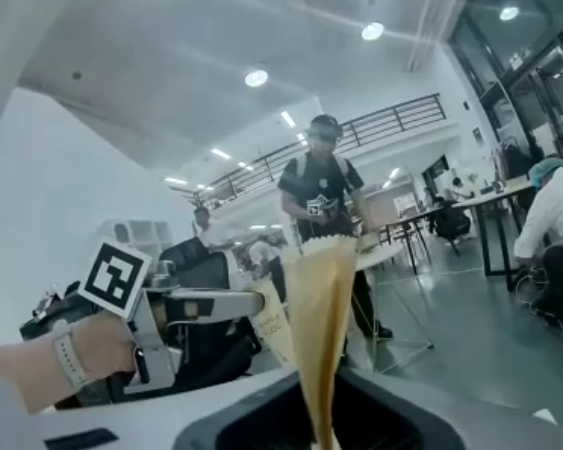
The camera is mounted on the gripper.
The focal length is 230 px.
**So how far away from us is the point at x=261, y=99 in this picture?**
Approximately 19.7 feet.

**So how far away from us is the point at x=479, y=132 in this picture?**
Approximately 12.5 feet.

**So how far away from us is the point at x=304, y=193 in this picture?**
Approximately 4.8 feet.

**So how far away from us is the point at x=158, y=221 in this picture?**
Approximately 11.0 feet.

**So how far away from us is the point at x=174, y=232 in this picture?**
Approximately 11.7 feet.

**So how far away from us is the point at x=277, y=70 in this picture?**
Approximately 17.2 feet.

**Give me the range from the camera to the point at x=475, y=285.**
Approximately 4.9 feet.

